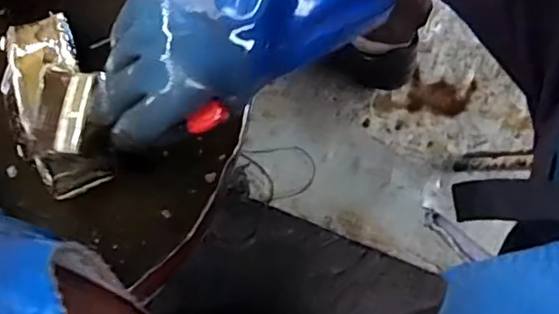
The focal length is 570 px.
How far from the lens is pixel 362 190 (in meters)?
0.874

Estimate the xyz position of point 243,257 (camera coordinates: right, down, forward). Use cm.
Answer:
(-5.3, 13.7, 82.0)

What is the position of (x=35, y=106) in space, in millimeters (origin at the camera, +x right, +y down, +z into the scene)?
(-210, -43, 468)

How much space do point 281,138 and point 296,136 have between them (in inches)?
0.93

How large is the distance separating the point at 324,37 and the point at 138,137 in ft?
0.470

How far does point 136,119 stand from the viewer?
1.220 feet

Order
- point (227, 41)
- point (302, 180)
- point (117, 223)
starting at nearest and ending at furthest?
point (227, 41) < point (117, 223) < point (302, 180)

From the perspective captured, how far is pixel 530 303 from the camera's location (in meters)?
0.288

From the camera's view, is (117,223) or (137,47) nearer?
(137,47)

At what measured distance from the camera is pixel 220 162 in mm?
538

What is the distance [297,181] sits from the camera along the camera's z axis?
2.822ft

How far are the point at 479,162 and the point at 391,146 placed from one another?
11.9 centimetres

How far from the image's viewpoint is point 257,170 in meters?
0.857

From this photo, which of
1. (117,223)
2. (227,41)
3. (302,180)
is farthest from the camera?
(302,180)

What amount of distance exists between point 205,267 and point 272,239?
10.6 cm

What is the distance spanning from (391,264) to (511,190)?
407 millimetres

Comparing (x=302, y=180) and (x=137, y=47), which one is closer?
(x=137, y=47)

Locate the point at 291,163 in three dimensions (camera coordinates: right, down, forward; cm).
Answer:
(1.4, 0.7, 86.5)

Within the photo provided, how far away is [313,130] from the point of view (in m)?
0.882

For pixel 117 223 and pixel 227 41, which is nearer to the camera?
pixel 227 41

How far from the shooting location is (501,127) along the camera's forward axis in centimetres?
92.8

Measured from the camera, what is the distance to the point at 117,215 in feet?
1.686

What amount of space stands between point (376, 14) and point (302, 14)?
0.184 ft
